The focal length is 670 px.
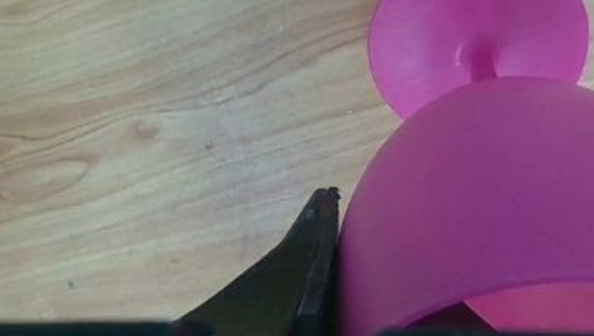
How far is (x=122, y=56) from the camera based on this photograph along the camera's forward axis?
252 millimetres

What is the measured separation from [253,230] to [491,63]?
120mm

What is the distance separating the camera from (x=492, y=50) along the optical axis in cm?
20.7

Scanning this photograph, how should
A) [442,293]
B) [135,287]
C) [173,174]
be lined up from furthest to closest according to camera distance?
1. [135,287]
2. [173,174]
3. [442,293]

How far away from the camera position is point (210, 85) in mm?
250

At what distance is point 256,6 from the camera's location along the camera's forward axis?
0.764 ft

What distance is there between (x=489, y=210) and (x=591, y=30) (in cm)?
15.4

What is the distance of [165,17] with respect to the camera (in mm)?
242

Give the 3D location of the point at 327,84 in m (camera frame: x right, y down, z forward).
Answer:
(0.012, -0.031, 0.241)

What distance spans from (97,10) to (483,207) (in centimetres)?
19.4

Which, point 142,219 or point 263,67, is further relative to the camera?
point 142,219

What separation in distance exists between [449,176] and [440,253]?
18 millimetres

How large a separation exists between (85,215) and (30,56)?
6.9cm

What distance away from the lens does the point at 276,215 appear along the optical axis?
10.65 inches

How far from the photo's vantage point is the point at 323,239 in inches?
4.50

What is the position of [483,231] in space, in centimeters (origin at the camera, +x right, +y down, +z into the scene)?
(2.4, 0.8, 8.4)

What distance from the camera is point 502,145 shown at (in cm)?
10.0

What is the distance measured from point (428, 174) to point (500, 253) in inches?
0.94

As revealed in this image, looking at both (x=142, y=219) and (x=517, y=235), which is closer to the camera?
(x=517, y=235)

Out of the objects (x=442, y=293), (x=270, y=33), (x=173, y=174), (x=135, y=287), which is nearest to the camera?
(x=442, y=293)

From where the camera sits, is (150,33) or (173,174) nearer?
(150,33)

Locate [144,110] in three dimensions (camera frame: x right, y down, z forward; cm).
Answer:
(-5.7, -2.2, 26.1)

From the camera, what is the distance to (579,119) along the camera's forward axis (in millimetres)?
103
